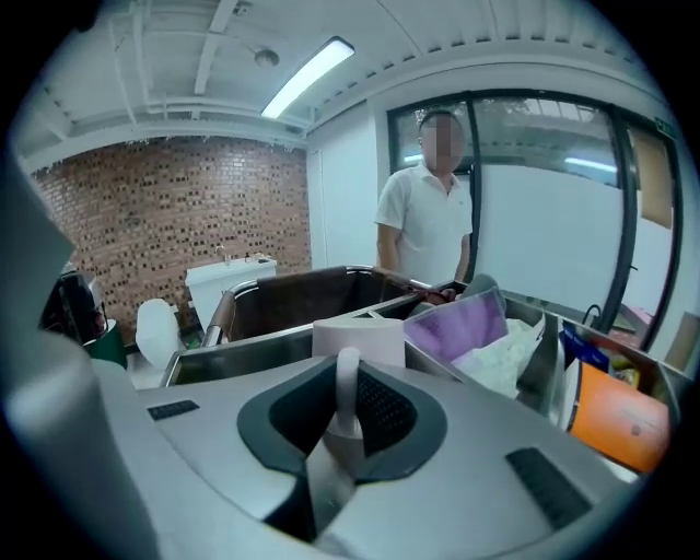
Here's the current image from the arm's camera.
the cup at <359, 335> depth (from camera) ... 0.3 ft.
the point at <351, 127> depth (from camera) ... 5.6 ft.
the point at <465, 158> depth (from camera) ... 4.1 ft.
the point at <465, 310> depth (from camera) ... 0.5 ft.
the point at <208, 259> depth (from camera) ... 5.8 ft.
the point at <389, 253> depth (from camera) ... 2.2 ft.
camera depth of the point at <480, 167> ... 3.9 ft.
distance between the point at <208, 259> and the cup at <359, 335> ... 8.1 ft.
